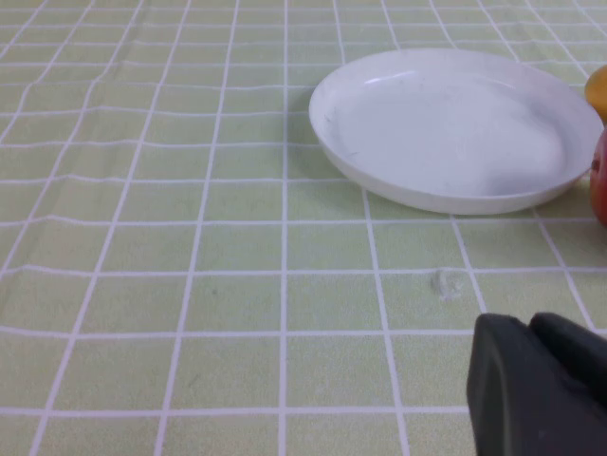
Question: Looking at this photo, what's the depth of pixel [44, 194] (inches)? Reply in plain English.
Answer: Seen from the camera, pixel [44, 194] lies at a depth of 13.7 inches.

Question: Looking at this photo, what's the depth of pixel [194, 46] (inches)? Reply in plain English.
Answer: Seen from the camera, pixel [194, 46] lies at a depth of 19.7 inches.

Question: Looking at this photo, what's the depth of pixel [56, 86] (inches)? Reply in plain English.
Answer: Seen from the camera, pixel [56, 86] lies at a depth of 17.6 inches.

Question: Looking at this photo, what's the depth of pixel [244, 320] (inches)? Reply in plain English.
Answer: Seen from the camera, pixel [244, 320] lies at a depth of 10.7 inches.

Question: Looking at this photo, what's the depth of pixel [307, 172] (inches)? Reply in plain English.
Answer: Seen from the camera, pixel [307, 172] lies at a depth of 14.2 inches.

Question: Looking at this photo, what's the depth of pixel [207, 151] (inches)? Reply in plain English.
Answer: Seen from the camera, pixel [207, 151] lies at a depth of 14.9 inches.

